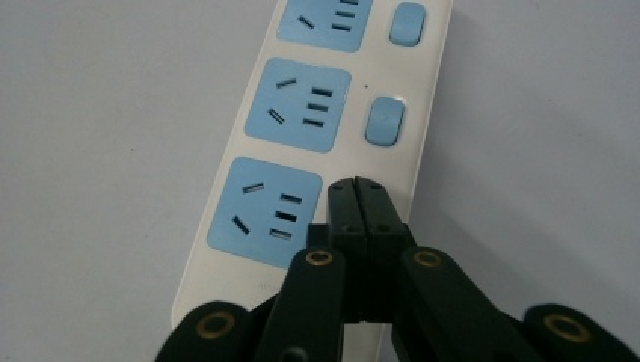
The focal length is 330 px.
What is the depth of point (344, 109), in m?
0.119
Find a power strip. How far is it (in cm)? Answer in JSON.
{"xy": [332, 121], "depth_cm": 11.8}
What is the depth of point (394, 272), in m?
0.074
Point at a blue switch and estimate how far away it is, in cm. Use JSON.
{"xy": [387, 109], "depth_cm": 11.7}
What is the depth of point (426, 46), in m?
0.122
